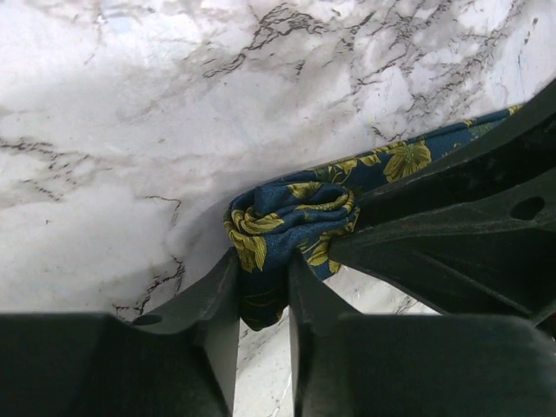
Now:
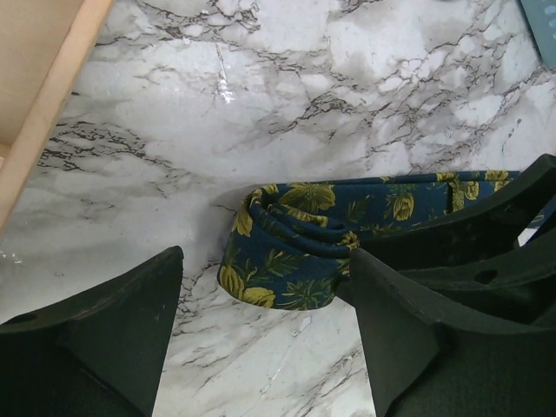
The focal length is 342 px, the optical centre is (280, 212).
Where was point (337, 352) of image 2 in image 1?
hidden
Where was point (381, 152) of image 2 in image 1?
[372, 84]
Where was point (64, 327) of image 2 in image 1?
on the gripper
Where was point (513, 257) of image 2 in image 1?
moved
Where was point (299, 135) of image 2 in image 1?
[251, 75]
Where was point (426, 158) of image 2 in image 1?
[431, 84]
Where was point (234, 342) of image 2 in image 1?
hidden
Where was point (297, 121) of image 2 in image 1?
[244, 53]
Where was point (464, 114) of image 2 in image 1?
[470, 18]
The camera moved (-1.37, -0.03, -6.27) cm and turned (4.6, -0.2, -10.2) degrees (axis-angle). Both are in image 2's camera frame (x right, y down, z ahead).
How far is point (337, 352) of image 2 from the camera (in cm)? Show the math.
In image 1: hidden, so can't triangulate
Depth by eye ≈ 27.8 cm
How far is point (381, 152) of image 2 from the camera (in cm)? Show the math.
In image 1: (372, 84)
Lens distortion: small
Without the rotation = (372, 84) rotated by (-4.6, 0.2, 10.2) degrees = (389, 132)
Disparity in y = 132 - 152 = -20 px
Pixels from centre = 132 - 212 = -80 px
Depth = (focal length * move down - pixels from centre * move ahead) / disparity = (342 * (-0.03) - (-80) * (-6.27)) / (-20) = (-10.26 - 501.6) / (-20) = -511.86 / (-20) = 25.6 cm
